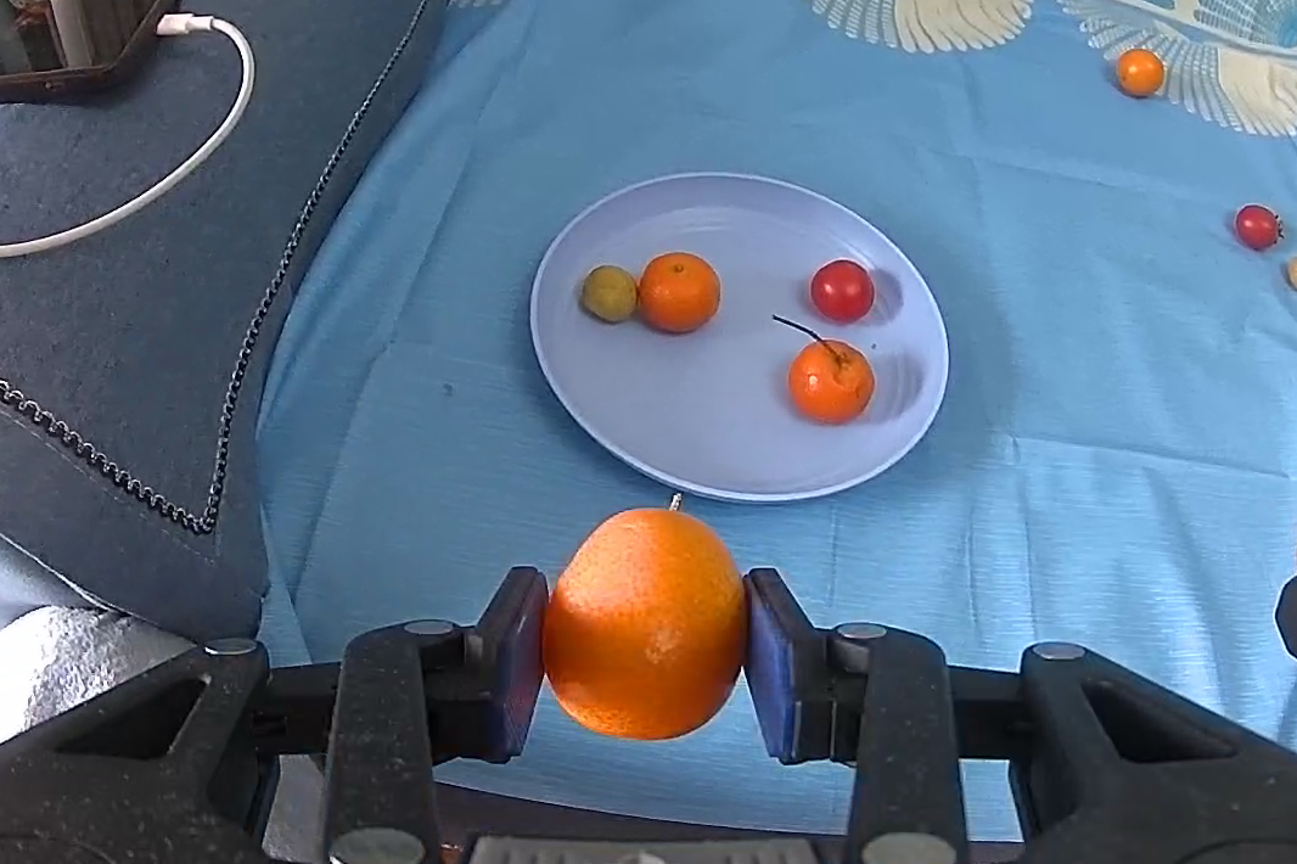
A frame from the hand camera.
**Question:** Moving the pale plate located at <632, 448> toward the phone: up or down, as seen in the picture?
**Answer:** Up

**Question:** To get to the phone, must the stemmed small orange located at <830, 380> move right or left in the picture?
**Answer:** Left

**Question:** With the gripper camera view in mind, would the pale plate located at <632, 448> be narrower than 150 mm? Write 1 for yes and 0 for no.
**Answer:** 0

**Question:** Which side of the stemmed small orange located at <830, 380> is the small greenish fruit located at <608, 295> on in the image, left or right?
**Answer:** Left

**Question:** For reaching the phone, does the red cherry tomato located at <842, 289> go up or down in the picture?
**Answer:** Up

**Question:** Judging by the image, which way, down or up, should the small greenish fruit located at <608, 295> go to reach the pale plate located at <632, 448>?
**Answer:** Down

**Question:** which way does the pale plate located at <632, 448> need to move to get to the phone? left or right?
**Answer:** Left

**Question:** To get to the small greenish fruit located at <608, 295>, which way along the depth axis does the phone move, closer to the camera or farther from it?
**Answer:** Farther

